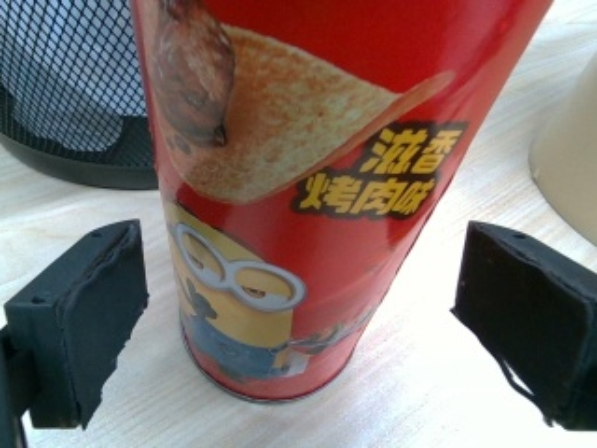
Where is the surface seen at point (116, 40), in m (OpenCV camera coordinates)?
(-0.064, -0.064, 0.136)

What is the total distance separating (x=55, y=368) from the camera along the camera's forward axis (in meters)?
0.062

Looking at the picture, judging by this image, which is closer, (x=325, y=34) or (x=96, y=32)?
(x=325, y=34)

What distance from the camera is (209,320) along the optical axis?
0.344 ft

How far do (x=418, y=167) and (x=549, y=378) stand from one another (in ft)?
0.151

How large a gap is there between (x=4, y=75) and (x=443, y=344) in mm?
200

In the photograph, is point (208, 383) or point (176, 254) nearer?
point (176, 254)

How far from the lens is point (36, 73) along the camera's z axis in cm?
14.5

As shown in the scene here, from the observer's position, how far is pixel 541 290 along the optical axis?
0.249 feet

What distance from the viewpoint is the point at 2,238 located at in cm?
16.2

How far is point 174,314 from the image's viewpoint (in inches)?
5.96

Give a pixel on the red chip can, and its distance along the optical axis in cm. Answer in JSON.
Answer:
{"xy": [312, 178], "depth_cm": 6.1}

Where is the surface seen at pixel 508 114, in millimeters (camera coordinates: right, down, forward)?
(141, -74, 283)

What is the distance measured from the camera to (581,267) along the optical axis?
0.256 ft

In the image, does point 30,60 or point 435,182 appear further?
point 30,60

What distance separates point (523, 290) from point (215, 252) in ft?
0.197

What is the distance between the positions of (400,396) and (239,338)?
0.234 feet

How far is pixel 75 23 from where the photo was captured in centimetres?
12.9
